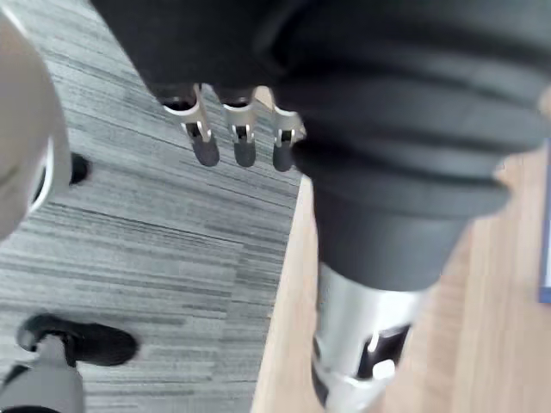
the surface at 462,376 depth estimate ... 263 millimeters.
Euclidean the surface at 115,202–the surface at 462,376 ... 607 millimeters.
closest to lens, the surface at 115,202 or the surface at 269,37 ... The surface at 269,37.
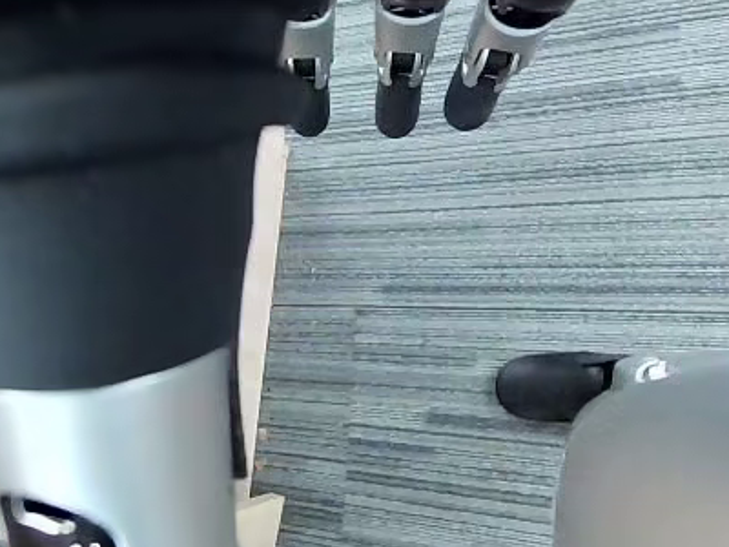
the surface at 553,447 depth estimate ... 578 millimeters.
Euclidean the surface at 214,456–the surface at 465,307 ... 588 millimeters.
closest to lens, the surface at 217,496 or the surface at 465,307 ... The surface at 217,496.
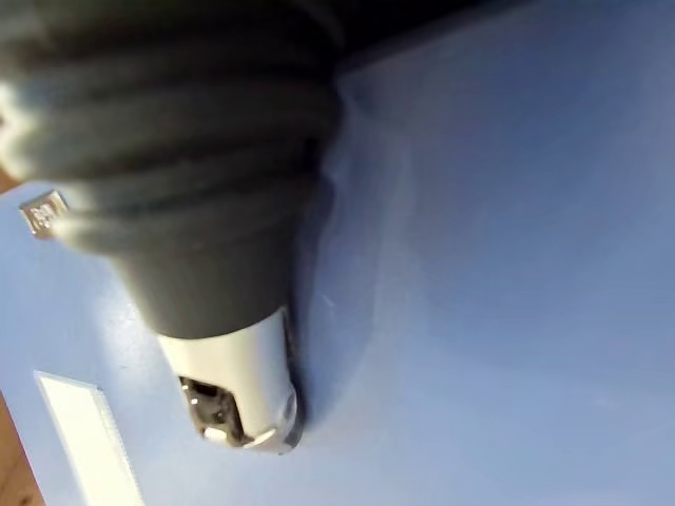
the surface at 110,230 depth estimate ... 68 millimeters.
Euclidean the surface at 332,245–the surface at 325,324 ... 26 millimeters.
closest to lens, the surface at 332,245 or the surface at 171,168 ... The surface at 171,168.
